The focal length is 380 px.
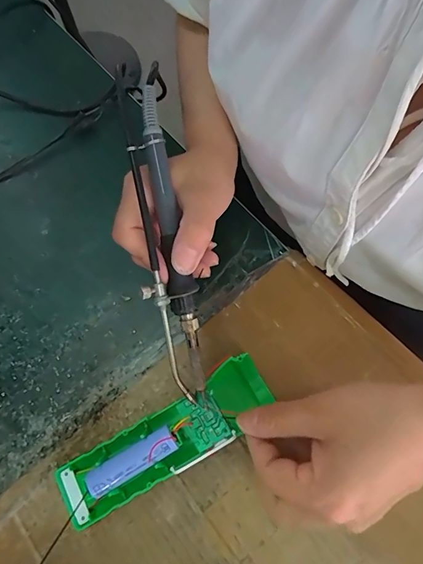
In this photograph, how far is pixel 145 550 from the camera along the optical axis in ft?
0.869

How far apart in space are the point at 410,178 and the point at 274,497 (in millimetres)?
194

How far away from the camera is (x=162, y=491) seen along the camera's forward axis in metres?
0.276

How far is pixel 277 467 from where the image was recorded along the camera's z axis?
0.738 ft

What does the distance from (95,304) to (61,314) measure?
30 millimetres

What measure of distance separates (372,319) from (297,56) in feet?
0.646

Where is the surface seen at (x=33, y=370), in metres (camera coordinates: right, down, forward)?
(-0.145, 0.072, 0.305)

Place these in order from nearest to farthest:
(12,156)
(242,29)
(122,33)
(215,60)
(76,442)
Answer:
(242,29), (215,60), (76,442), (12,156), (122,33)

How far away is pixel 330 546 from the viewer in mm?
270

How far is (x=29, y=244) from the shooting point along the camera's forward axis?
33.5 cm

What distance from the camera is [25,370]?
304 millimetres

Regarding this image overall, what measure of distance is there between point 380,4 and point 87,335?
0.286m

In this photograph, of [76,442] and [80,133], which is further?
[80,133]

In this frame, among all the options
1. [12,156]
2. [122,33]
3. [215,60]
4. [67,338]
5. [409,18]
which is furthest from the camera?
[122,33]

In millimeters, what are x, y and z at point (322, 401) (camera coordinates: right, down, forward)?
(65, 70, 229)

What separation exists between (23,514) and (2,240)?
0.220 metres

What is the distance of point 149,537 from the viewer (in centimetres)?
26.7

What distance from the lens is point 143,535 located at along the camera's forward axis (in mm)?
268

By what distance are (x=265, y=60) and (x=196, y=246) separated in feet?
0.388

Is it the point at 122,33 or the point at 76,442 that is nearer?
the point at 76,442

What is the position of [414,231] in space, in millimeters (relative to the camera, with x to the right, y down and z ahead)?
(112, -28, 217)

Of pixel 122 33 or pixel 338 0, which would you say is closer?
pixel 338 0

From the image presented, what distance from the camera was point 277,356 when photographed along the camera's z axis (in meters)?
0.301
